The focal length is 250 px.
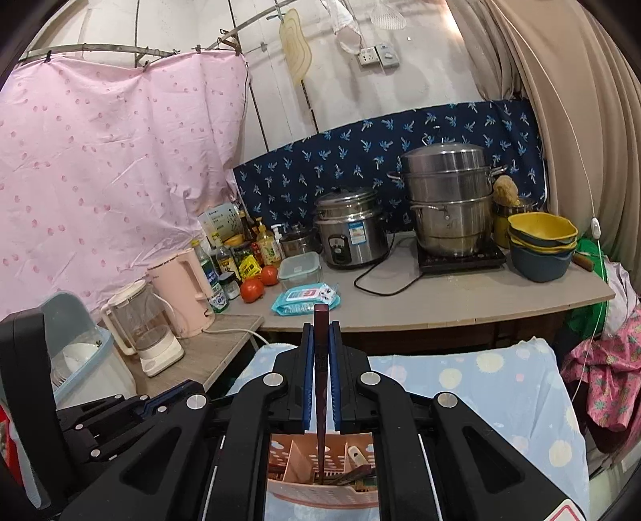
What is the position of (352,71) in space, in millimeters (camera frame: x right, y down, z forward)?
(141, -912, 874)

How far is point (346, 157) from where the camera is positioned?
0.976 m

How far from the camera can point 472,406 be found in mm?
318

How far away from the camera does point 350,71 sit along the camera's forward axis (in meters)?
0.876

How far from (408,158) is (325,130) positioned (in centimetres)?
59.1

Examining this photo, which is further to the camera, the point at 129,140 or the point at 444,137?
the point at 444,137

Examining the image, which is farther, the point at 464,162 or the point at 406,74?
the point at 406,74

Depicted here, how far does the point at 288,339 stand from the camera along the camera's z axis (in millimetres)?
686

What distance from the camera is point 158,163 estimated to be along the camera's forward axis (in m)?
0.765

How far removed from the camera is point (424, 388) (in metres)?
0.388

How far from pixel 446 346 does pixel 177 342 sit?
753 mm

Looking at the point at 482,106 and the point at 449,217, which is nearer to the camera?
the point at 449,217

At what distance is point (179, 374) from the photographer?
0.510 meters

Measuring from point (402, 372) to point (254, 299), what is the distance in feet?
1.886

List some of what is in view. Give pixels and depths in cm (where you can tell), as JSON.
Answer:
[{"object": "light-blue dotted cloth", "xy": [501, 385], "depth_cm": 32.7}, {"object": "dark red chopstick", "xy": [321, 401]}, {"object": "pink perforated utensil holder", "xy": [321, 487]}]

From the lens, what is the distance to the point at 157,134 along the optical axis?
2.443 feet

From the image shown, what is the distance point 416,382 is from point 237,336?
0.458 meters

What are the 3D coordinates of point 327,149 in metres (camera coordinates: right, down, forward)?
(0.022, -0.517, 0.983)
